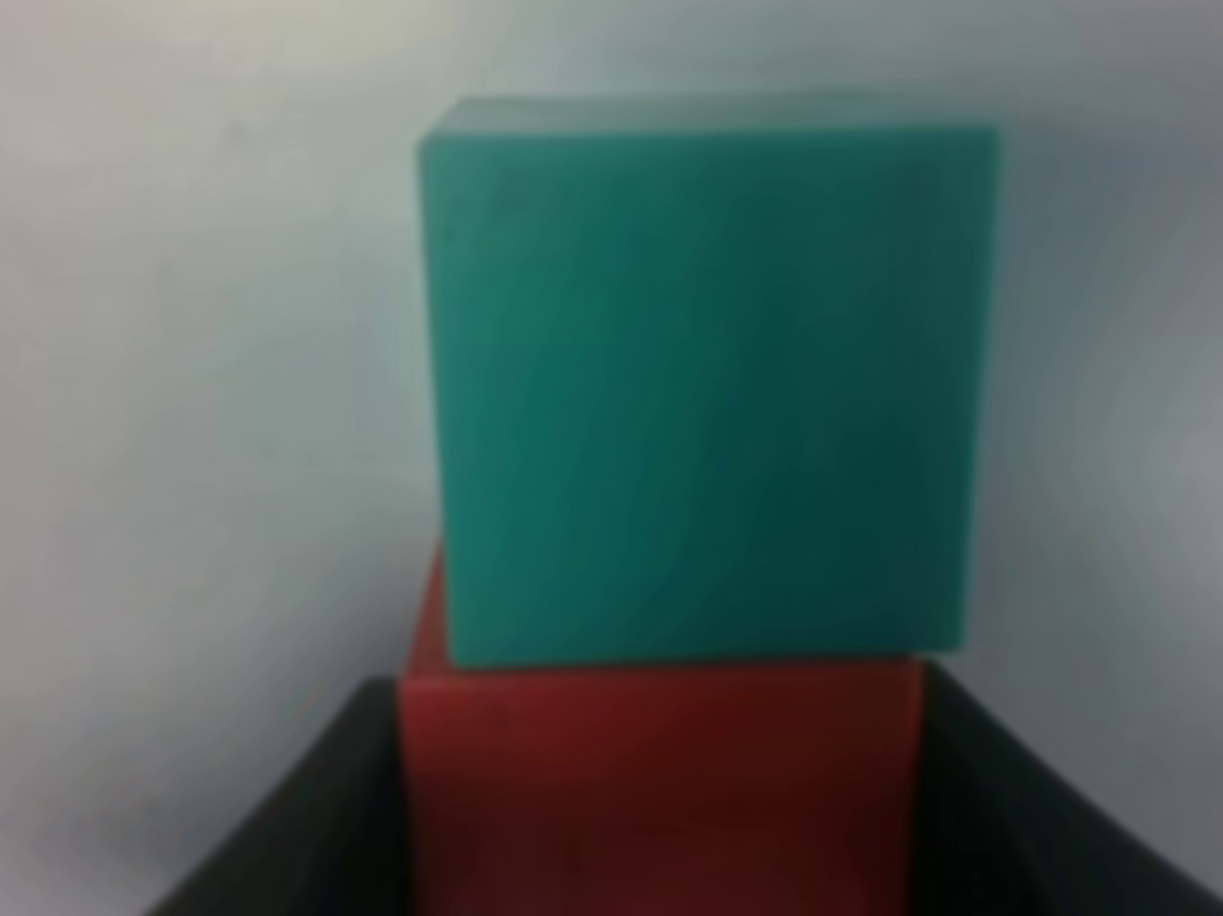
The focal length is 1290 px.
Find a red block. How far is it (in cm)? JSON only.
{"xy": [656, 779], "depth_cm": 10.4}
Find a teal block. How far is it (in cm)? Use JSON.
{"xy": [703, 377], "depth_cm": 9.4}
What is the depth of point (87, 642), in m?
0.131
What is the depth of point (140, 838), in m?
0.138
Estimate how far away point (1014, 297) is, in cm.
13.0
